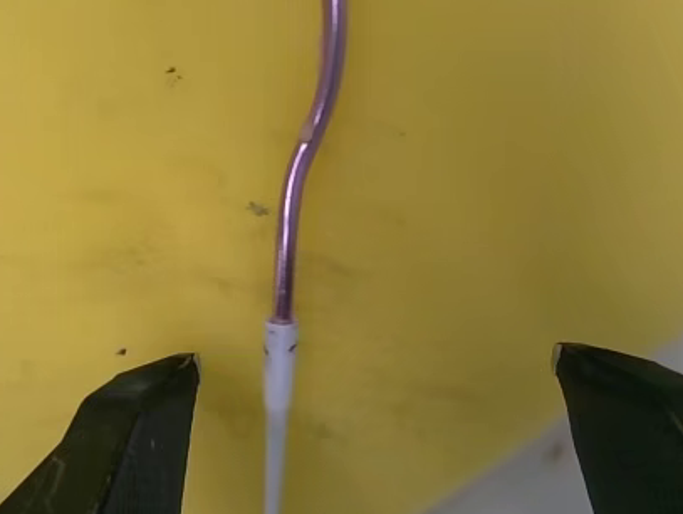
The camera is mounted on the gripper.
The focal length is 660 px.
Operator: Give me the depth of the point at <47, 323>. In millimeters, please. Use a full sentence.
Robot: The distance between the lens and the point at <47, 323> is 97 millimeters.
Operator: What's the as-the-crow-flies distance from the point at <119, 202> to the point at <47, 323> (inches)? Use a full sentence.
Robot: The distance from the point at <119, 202> to the point at <47, 323> is 0.9 inches.
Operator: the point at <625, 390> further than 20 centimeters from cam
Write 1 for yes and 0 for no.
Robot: 0
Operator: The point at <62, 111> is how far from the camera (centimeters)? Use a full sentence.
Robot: The point at <62, 111> sits 9.0 centimeters from the camera.
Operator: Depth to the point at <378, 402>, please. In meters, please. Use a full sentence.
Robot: The range from the camera to the point at <378, 402> is 0.103 meters.
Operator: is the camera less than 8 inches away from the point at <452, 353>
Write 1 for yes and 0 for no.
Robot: 1
